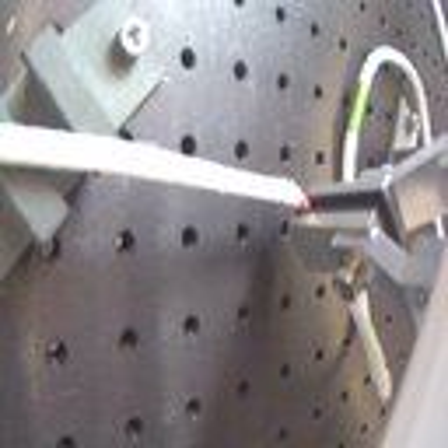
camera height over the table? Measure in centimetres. about 11.3 cm
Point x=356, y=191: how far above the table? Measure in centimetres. about 4.5 cm
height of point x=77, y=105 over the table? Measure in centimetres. about 2.8 cm
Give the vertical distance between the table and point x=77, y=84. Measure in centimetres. about 2.8 cm
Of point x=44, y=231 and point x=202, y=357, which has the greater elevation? point x=44, y=231
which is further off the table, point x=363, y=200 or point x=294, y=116 point x=363, y=200
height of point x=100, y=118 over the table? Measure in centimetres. about 2.8 cm
